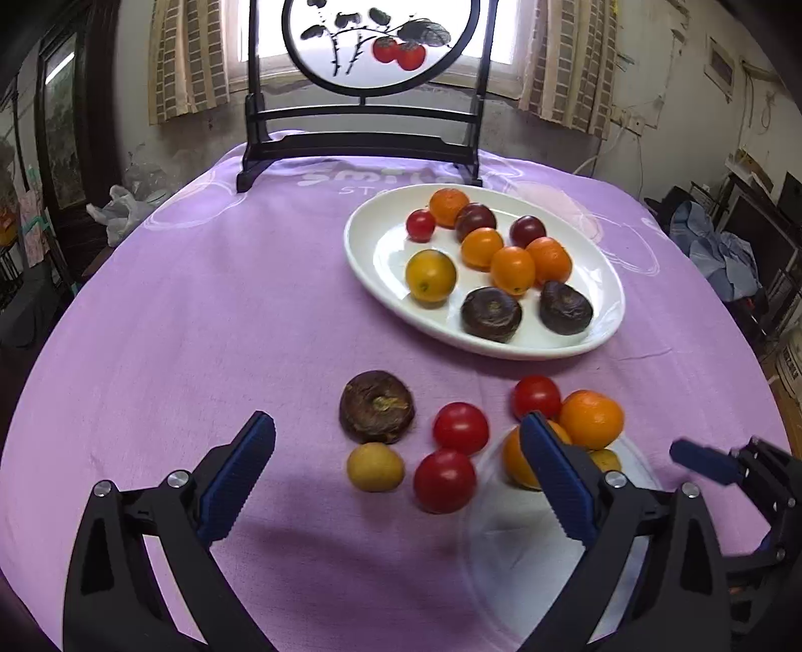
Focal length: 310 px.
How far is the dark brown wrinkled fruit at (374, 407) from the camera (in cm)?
16.3
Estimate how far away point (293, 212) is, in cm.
31.5
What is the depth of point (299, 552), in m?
0.116
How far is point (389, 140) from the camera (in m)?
0.408
